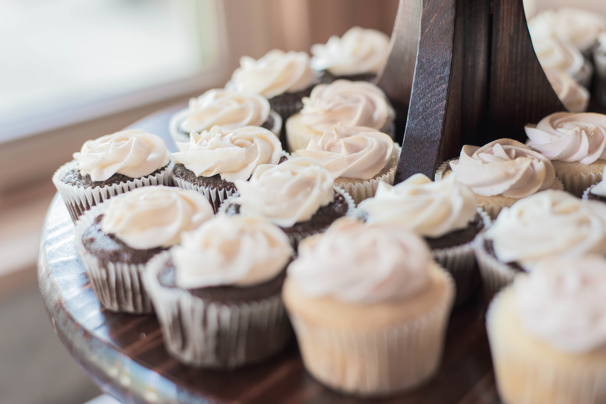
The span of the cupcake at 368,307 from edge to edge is 67mm.
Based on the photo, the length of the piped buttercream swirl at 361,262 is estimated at 57mm.
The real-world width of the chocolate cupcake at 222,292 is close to 67mm.
